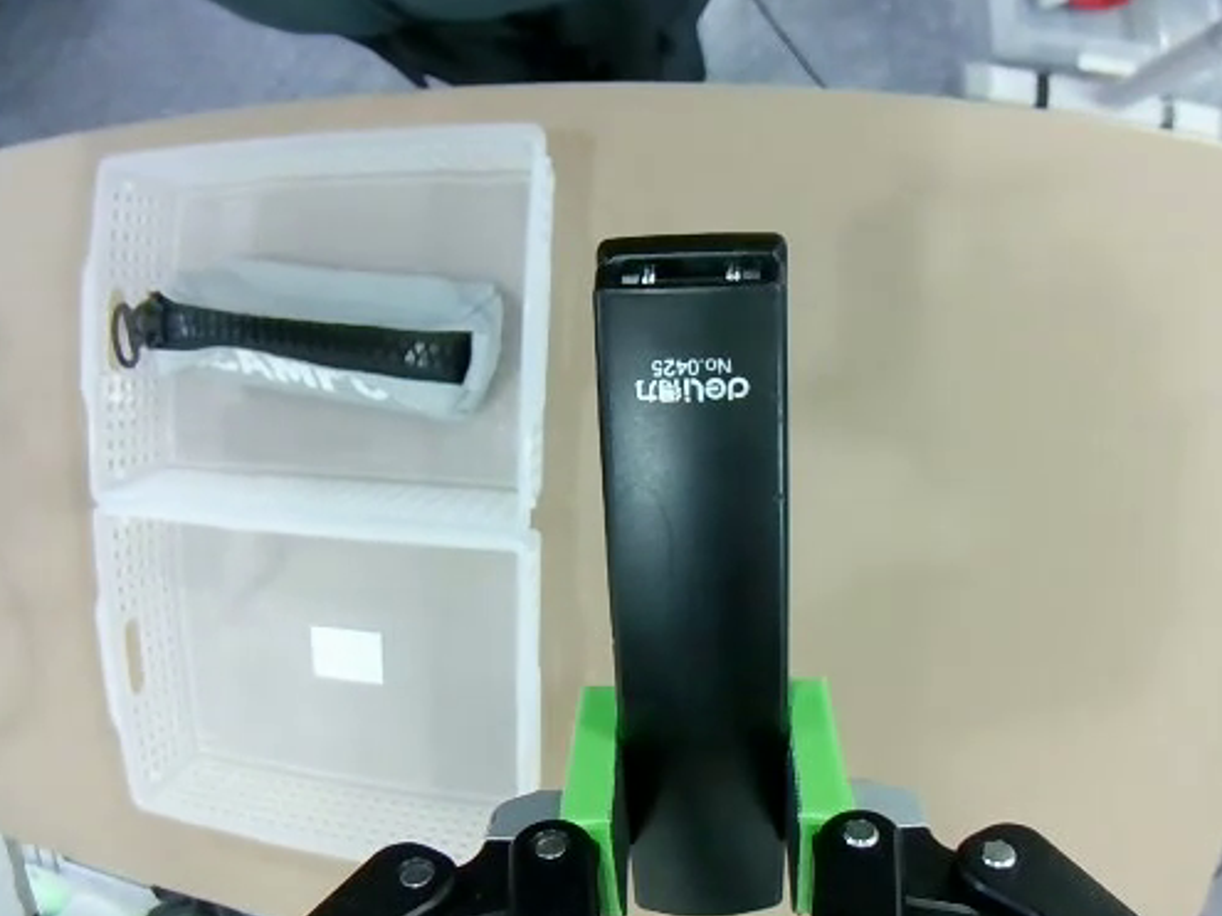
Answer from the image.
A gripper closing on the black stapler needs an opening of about 0.024 metres.
